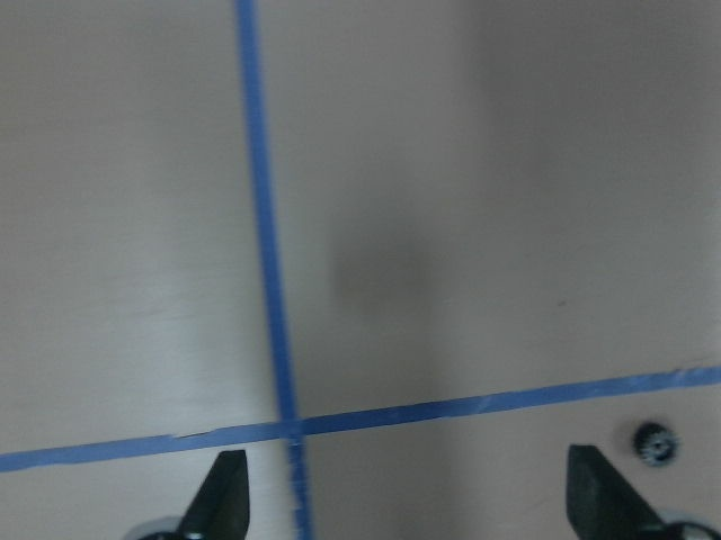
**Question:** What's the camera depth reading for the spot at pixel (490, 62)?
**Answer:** 10.4 inches

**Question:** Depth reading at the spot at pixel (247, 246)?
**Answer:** 10.7 inches

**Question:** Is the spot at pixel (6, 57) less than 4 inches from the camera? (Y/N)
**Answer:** N

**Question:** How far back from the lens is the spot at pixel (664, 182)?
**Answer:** 10.7 inches

